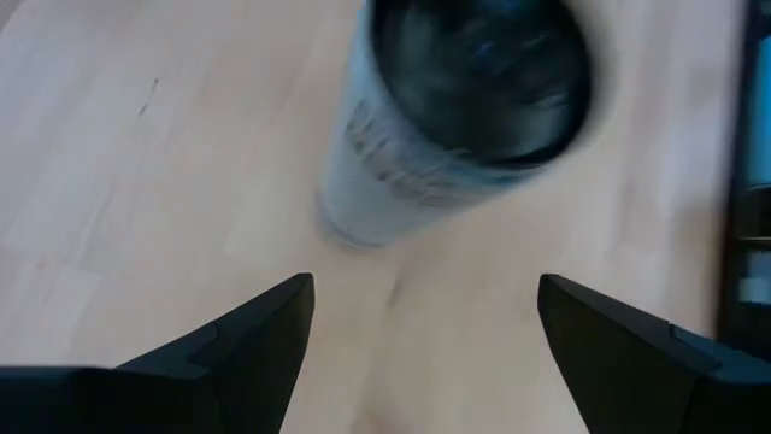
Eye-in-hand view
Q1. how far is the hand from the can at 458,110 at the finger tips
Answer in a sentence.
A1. The Euclidean distance from the gripper fingertips to the can at 458,110 is 49 millimetres.

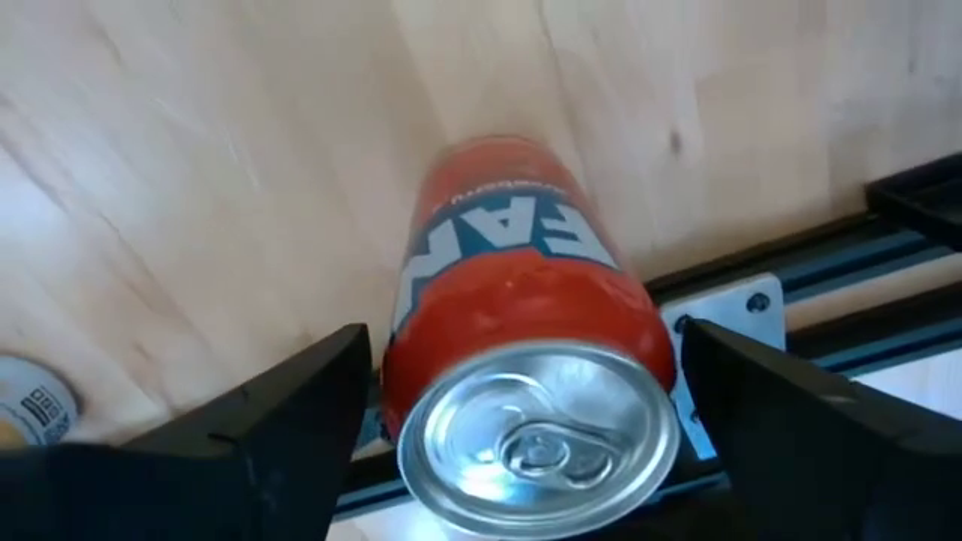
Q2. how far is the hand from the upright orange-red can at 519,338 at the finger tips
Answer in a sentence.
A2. The Euclidean distance from the gripper fingertips to the upright orange-red can at 519,338 is 31 millimetres.

